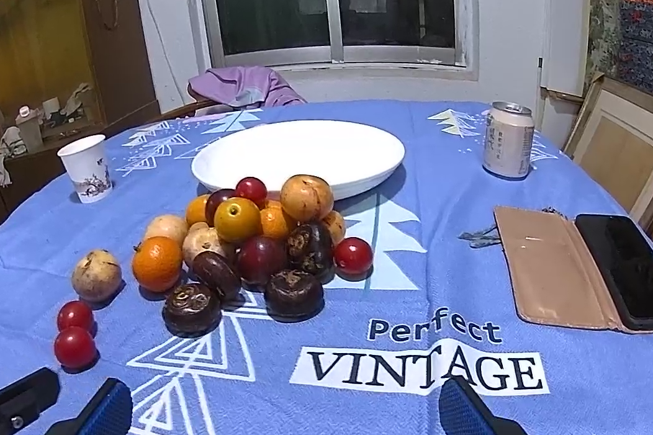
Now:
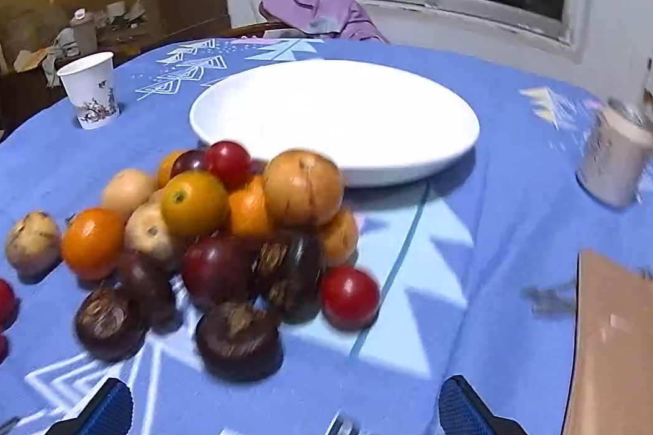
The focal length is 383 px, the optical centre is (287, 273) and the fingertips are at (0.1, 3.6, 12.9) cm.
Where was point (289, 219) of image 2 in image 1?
[303, 217]
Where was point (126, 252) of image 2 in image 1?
[189, 262]
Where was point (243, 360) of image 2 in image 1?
[304, 299]
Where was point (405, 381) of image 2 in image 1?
[403, 295]
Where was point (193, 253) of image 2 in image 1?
[248, 247]
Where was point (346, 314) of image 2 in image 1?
[355, 266]
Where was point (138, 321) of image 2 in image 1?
[217, 301]
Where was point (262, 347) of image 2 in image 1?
[313, 288]
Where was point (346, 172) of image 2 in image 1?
[330, 186]
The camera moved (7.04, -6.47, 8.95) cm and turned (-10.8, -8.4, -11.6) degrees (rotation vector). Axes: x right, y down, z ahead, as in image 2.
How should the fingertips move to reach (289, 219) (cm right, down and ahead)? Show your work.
Same point in image 1: (303, 217)
Lens distortion: small
Without the rotation = (303, 217) rotated by (10.8, 8.4, 11.6) degrees = (381, 149)
Parallax in x = 381 - 289 = 92 px
Pixels from centre = 381 - 287 = 94 px
Depth = (focal length · move right - pixels from centre · move ahead) / parallax = (383 · 7.04 - 94 · 8.95) / 92 = (2696.32 - 841.3) / 92 = 1855.02 / 92 = 20.2 cm
Right of the camera = (x - centre x) · depth / focal length = (289 - 287) · 20.2 / 383 = 0.1 cm
Down from the camera = (y - centre y) · depth / focal length = (219 - 273) · 20.2 / 383 = -2.8 cm
From the fingertips = (right, down, depth) - fingertips = (0.1, -2.8, 20.2) - (0.1, 3.6, 12.9) = (0.0, -6.4, 7.3) cm
Between the fingers? no
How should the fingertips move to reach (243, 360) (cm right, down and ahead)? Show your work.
Same point in image 1: (304, 299)
Lens distortion: small
Without the rotation = (304, 299) rotated by (10.8, 8.4, 11.6) degrees = (363, 235)
Parallax in y = 235 - 360 = -125 px
Pixels from centre = 235 - 273 = -38 px
Depth = (focal length · move down - pixels from centre · move ahead) / parallax = (383 · (-6.47) - (-38) · 8.95) / (-125) = (-2478.01 - (-340.1)) / (-125) = -2137.91 / (-125) = 17.1 cm
Right of the camera = (x - centre x) · depth / focal length = (243 - 287) · 17.1 / 383 = -2.0 cm
Down from the camera = (y - centre y) · depth / focal length = (360 - 273) · 17.1 / 383 = 3.9 cm
From the fingertips = (right, down, depth) - fingertips = (-2.0, 3.9, 17.1) - (0.1, 3.6, 12.9) = (-2.1, 0.3, 4.2) cm
Between the fingers? no
